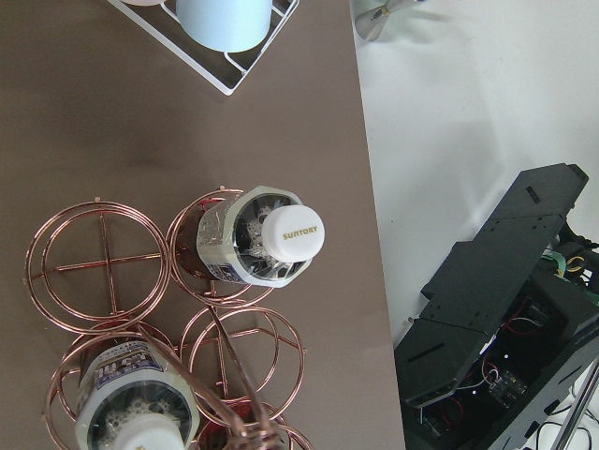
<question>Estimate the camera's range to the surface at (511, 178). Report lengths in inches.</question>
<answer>28.0 in</answer>
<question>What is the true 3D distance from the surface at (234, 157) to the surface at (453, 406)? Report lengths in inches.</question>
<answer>15.9 in</answer>
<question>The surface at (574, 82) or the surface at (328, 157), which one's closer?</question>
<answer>the surface at (328, 157)</answer>
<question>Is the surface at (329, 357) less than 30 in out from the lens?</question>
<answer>yes</answer>
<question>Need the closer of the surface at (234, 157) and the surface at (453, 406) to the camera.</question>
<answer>the surface at (234, 157)</answer>
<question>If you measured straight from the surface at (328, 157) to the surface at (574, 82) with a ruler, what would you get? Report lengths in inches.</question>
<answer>23.1 in</answer>
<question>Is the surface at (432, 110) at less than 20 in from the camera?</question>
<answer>no</answer>
